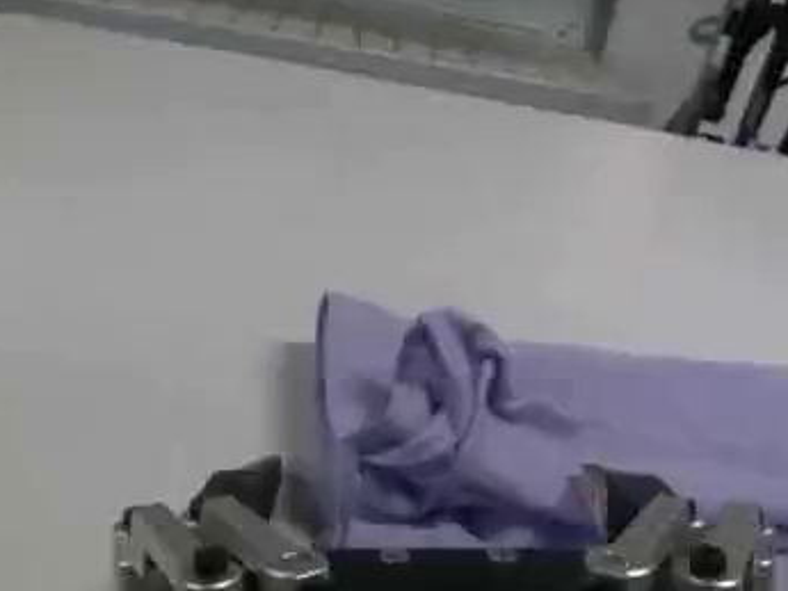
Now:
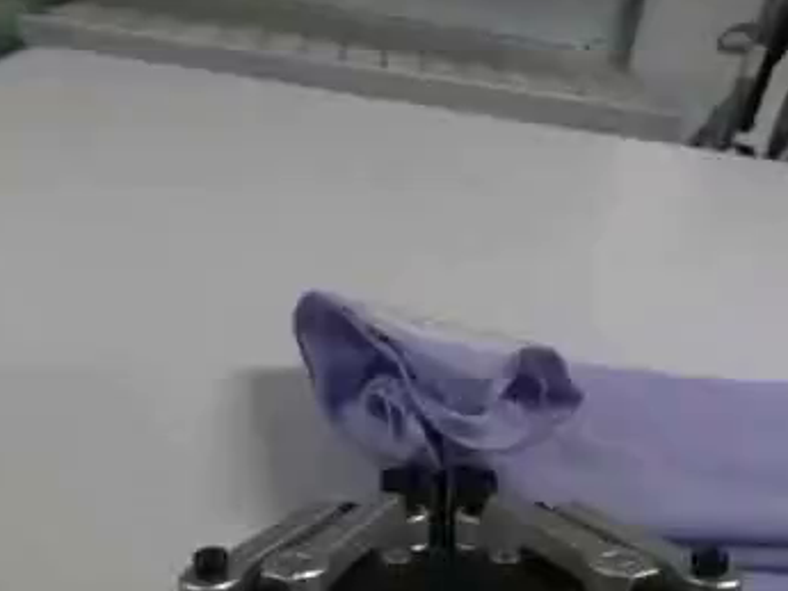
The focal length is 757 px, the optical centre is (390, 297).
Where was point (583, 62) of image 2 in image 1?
[559, 48]
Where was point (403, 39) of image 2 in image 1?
[378, 20]
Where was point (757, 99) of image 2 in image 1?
[727, 88]
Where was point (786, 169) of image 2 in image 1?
[745, 155]
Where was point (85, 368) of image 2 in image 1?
[29, 321]
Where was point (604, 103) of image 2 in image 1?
[575, 89]
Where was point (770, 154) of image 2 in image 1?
[739, 143]
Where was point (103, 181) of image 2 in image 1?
[60, 145]
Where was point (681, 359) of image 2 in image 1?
[621, 329]
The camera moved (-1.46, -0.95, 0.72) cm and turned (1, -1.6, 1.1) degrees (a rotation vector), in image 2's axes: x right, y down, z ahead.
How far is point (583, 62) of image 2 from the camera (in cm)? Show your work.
Same point in image 1: (559, 48)
Lens distortion: small
Corrected for the turn = (559, 48) rotated by (-1, 1.6, -1.1) degrees = (576, 58)
Shift in x = 576 - 583 = -7 px, too small to triangulate
Depth by eye: about 127.5 cm
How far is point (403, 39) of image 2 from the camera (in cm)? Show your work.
Same point in image 1: (378, 20)
Lens distortion: small
Corrected for the turn = (378, 20) rotated by (-1, 1.6, -1.1) degrees = (394, 35)
Shift in x = 394 - 403 = -9 px, too small to triangulate
Depth by eye: about 120.5 cm
